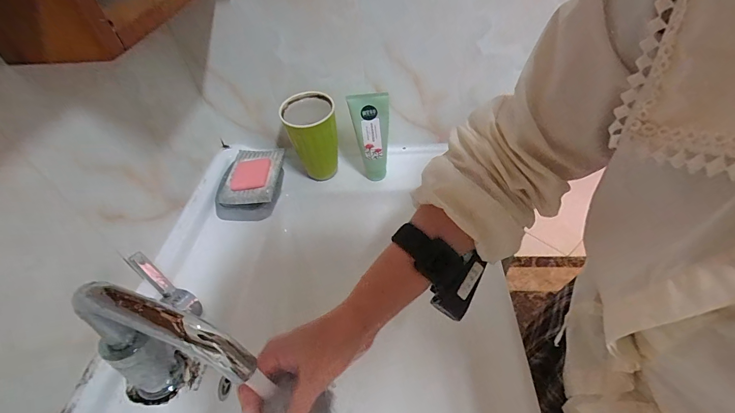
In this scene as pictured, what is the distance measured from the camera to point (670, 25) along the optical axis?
0.550 ft

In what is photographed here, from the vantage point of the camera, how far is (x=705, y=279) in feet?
0.50

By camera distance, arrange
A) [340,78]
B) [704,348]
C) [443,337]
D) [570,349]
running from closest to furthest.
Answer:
1. [704,348]
2. [570,349]
3. [443,337]
4. [340,78]

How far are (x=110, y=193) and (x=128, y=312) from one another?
0.737 feet

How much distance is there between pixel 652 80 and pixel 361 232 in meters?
0.45

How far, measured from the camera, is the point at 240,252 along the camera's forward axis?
1.772 ft

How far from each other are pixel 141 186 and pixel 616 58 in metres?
0.50

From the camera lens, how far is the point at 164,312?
9.42 inches

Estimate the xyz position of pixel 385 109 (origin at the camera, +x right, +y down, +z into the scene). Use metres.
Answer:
(0.025, -0.140, 0.506)

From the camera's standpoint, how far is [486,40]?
0.49m

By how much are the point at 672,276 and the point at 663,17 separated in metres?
0.12

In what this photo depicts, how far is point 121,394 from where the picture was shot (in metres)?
0.38

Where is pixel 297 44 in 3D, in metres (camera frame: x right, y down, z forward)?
(-0.100, -0.230, 0.496)

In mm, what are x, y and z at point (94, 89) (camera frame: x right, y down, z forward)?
(-284, -122, 365)

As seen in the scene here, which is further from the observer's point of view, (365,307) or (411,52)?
(411,52)

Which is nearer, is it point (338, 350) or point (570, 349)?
point (338, 350)

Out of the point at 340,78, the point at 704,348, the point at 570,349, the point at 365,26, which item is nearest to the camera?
the point at 704,348

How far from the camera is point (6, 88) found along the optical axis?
29.1 cm

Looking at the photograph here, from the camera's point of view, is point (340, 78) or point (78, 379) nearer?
point (78, 379)

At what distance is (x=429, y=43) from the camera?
0.50m

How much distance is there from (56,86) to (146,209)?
0.549 ft

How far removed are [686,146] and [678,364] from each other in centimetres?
11.4

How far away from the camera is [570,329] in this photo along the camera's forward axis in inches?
13.22
